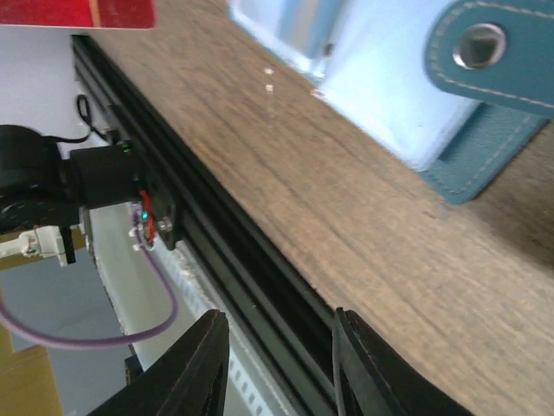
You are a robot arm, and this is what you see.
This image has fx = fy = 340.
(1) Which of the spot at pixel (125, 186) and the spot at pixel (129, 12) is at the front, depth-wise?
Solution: The spot at pixel (129, 12)
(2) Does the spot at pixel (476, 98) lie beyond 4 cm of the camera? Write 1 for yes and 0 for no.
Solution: 1
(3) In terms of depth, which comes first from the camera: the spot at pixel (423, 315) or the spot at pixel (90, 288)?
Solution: The spot at pixel (423, 315)
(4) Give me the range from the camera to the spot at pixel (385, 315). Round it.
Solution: 16 cm
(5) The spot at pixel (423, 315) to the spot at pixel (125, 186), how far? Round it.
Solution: 30 cm
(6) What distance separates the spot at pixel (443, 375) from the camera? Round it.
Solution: 14 cm
